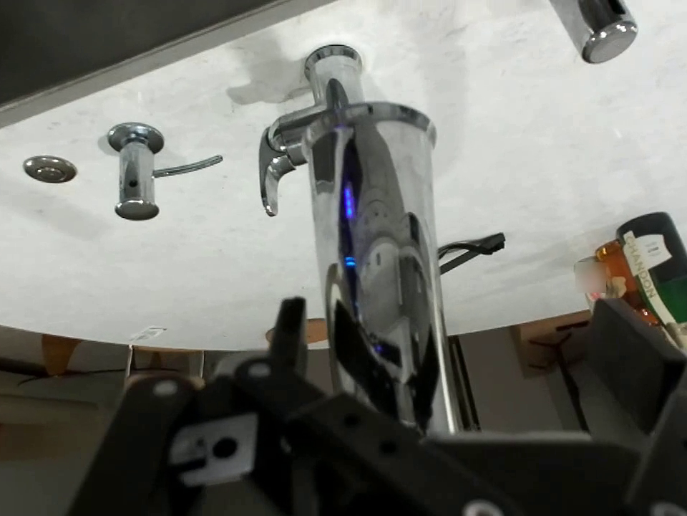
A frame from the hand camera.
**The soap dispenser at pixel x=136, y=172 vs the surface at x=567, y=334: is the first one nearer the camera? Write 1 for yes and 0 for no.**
1

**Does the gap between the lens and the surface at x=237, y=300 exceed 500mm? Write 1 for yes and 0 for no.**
1

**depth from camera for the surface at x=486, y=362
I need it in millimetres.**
5442mm.

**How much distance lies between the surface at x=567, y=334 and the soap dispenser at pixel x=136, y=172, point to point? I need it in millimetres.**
4650mm.

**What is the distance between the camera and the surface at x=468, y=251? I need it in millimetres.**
921mm.

